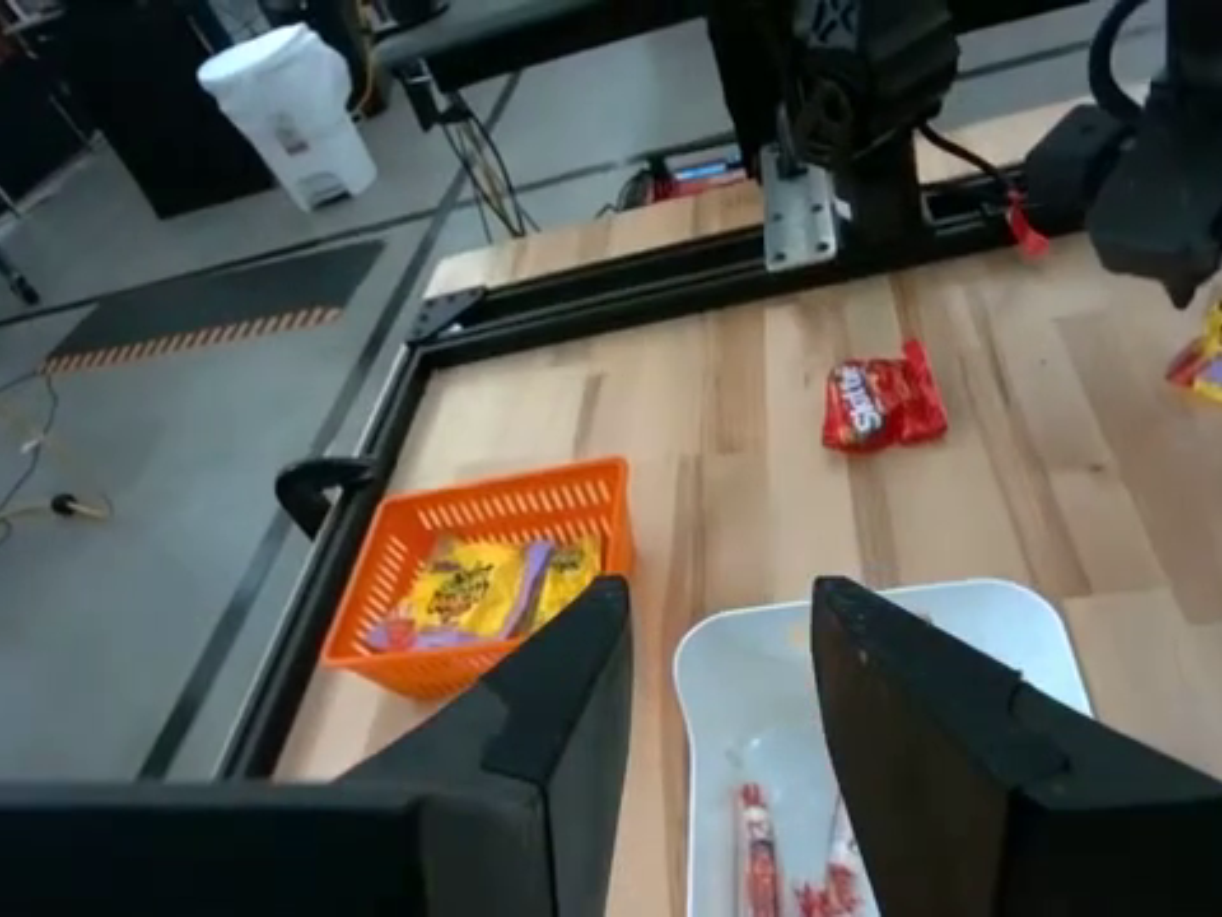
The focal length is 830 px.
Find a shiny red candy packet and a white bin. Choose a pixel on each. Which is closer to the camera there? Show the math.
Shiny red candy packet: at (882, 408), depth ~ 46.1 cm
White bin: at (276, 80), depth ~ 312.3 cm
Comparison: 46.1 < 312.3
Closer to the camera: shiny red candy packet
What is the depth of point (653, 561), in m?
0.460
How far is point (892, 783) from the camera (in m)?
0.079
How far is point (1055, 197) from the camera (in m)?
0.417
